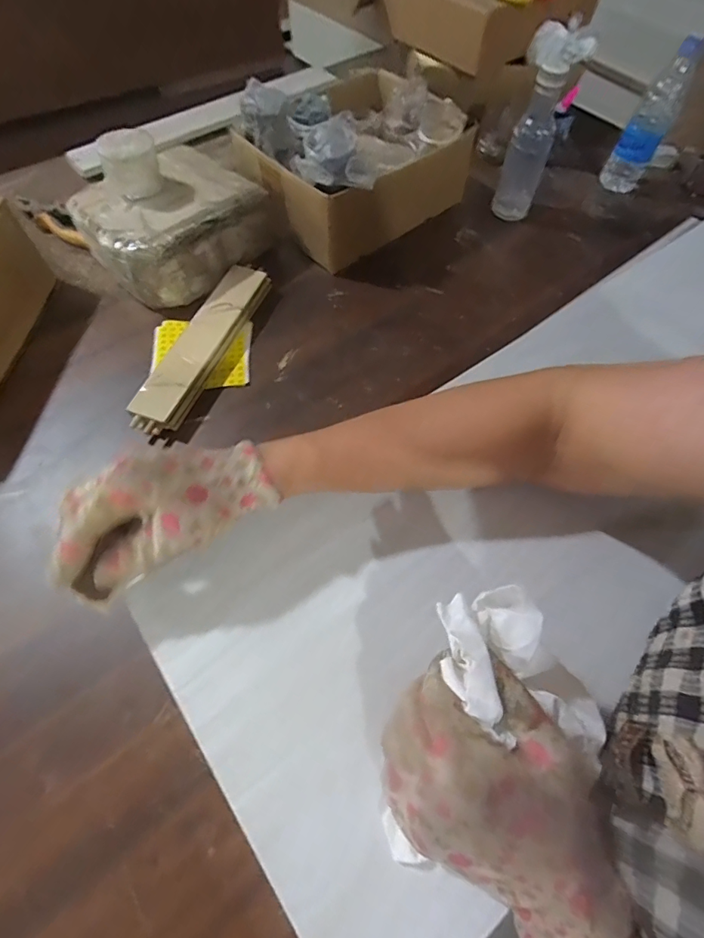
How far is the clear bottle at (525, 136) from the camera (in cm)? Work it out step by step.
Endpoints: (553, 73), (504, 221)
Physical size: about 24.8 cm
Size in the image = sqrt((553 - 504)^2 + (221 - 73)^2) = 156 px
Focal length: about 460 px
Distance = focal length * physical size / size in the image = 460 * 24.8 / 156 = 73.1 cm
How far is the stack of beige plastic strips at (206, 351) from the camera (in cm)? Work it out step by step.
Endpoints: (254, 269), (144, 433)
Physical size: about 26.9 cm
Size in the image = sqrt((254 - 144)^2 + (433 - 269)^2) = 197 px
Distance = focal length * physical size / size in the image = 460 * 26.9 / 197 = 62.8 cm
